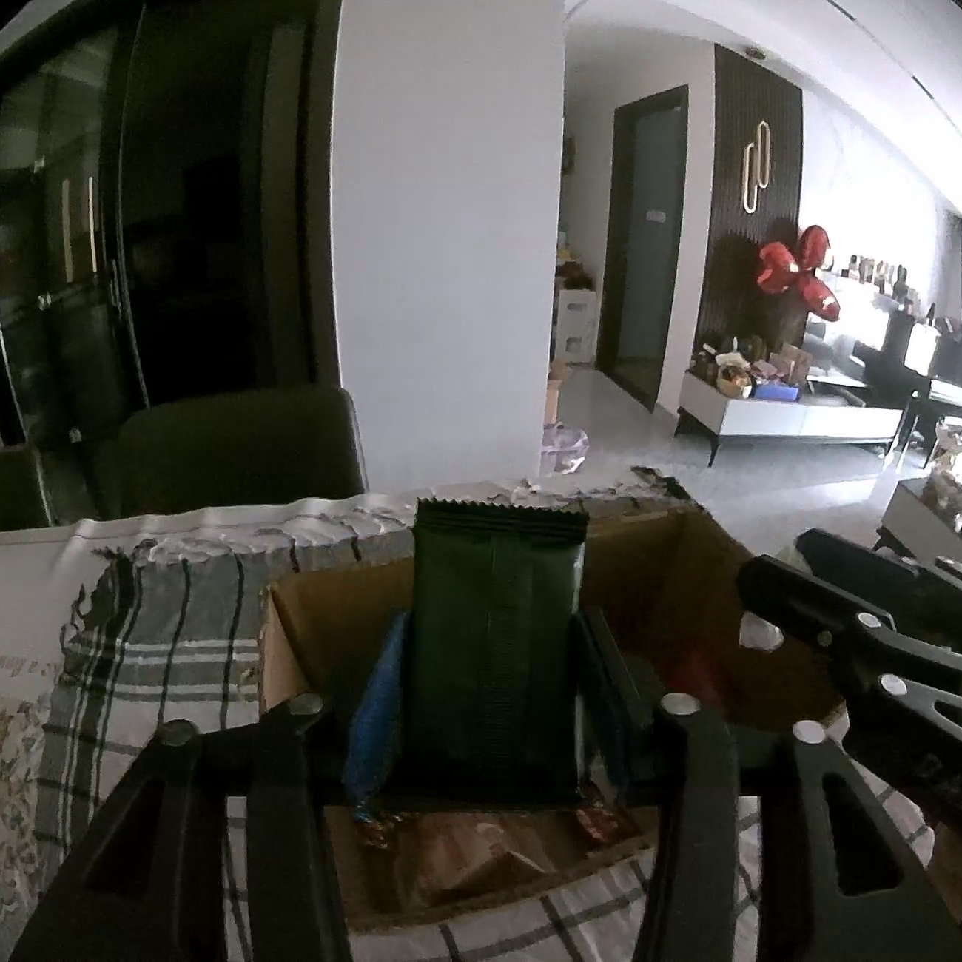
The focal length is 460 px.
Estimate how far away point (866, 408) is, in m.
2.169
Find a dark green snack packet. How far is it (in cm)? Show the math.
Position in the image: (490, 679)
Edge pixels: (411, 641), (567, 649)
Span in the image = sqrt((567 - 411)**2 + (649 - 641)**2) = 156 px
Actual span ~ 4.0 cm
Depth = focal length * actual span / span in the image = 460 * 4.0 / 156 = 11.8 cm
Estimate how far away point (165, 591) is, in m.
0.365
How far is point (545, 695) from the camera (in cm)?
10.6
